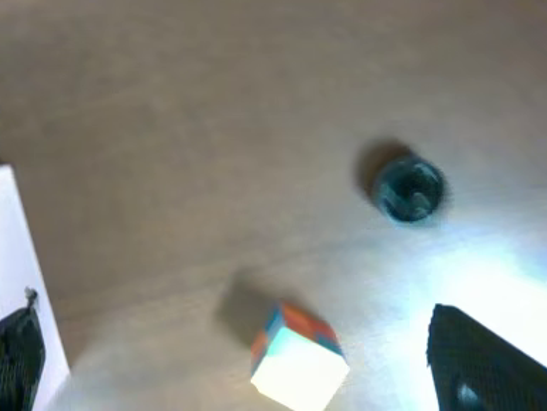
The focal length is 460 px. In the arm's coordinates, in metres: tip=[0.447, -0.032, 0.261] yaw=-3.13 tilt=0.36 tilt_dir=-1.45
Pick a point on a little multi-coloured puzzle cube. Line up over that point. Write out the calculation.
Little multi-coloured puzzle cube: pixel (302, 367)
Going straight down, the gripper lands at: (239, 184)
Gap right in the picture ≈ 0.046 m
Gap up in the picture ≈ -0.124 m
Picture right, in the arm's axes = (cos(yaw), sin(yaw)) = (cos(-3.13), sin(-3.13)) = (-1.000, -0.012)
Picture up, in the arm's axes = (-sin(yaw), cos(yaw)) = (0.012, -1.000)
Move = gap right · picture right + gap up · picture up = 0.046 · (-1.000, -0.012) + (-0.124) · (0.012, -1.000) = (-0.047, 0.123) m
Target = tip + move = (0.447, -0.032) + (-0.047, 0.123) = (0.400, 0.091) m
Length of the move = √((-0.047)² + 0.123²) = 0.132 m
Lined up before moving (within 0.02 m)? 0.132 ≥ 0.02, so no
